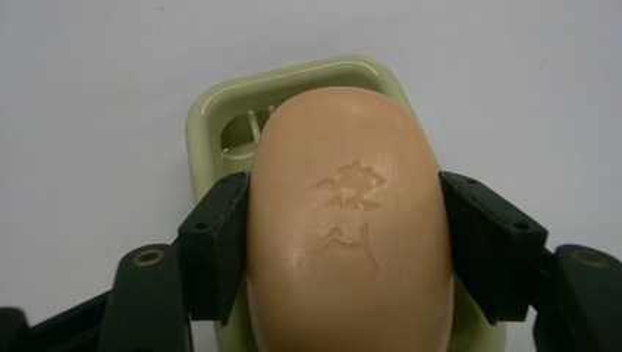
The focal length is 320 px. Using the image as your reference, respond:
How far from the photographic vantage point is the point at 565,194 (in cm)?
14.1

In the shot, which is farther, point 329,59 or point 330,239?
point 329,59

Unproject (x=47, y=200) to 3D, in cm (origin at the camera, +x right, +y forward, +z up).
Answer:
(-11.8, 14.2, -1.1)

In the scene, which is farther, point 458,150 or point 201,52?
point 201,52

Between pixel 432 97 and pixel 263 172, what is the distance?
11.2cm

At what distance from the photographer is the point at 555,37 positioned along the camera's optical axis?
0.17m

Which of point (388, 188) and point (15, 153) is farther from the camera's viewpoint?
point (15, 153)

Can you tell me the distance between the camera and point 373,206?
0.08m

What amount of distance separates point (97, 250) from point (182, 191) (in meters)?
0.04

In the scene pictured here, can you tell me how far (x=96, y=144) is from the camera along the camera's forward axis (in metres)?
0.15

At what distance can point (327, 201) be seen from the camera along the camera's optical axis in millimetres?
77

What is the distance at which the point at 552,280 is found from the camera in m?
0.06

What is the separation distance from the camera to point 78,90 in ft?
0.53

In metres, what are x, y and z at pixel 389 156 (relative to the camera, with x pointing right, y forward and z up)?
(0.020, 0.083, 0.005)

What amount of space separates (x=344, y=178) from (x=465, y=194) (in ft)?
0.10

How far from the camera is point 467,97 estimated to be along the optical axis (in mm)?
160

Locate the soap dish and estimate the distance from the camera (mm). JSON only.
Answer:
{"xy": [213, 116], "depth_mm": 123}

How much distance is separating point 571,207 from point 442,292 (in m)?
0.10

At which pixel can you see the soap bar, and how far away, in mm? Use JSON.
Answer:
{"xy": [349, 226], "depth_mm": 75}
